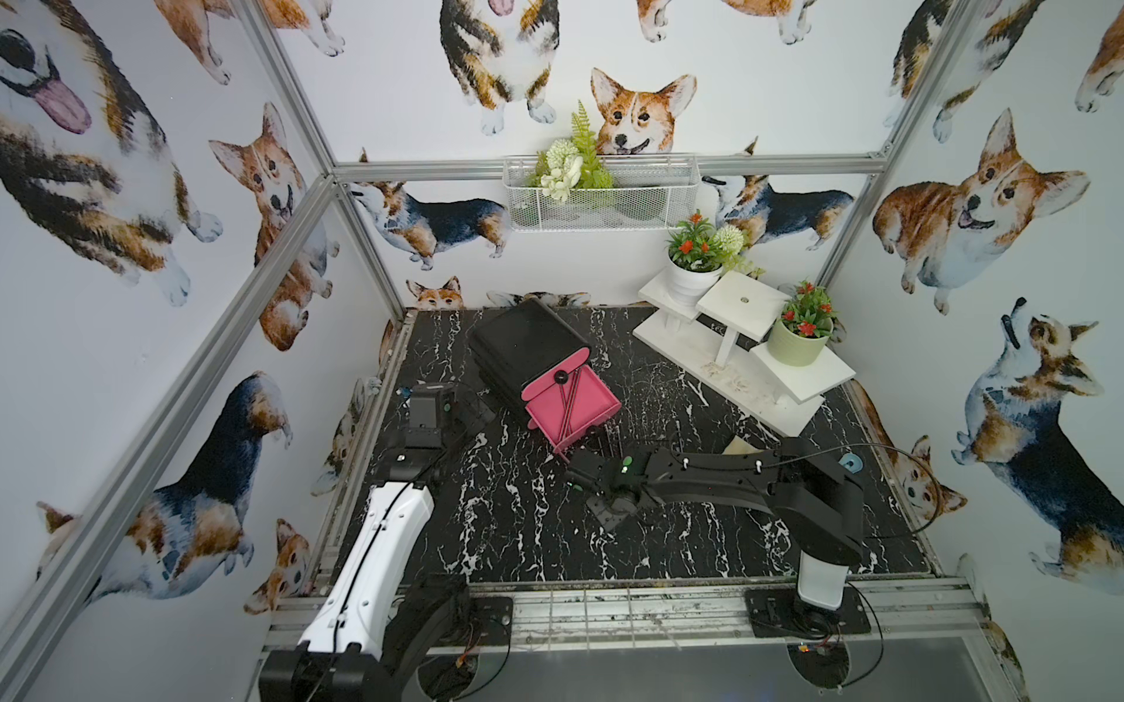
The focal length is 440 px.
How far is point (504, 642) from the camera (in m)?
0.732
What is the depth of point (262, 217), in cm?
75.2
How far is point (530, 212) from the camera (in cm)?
89.6
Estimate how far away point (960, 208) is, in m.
0.796
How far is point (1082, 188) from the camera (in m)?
0.603
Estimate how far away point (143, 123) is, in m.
0.548
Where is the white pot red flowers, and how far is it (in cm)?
(698, 253), 92.1 cm
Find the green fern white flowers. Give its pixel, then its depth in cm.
(563, 167), 81.0 cm
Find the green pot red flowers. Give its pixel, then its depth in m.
(799, 335), 0.835 m
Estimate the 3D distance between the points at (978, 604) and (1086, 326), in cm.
51.2
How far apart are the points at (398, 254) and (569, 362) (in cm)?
56.7
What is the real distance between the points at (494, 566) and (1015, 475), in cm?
89.1
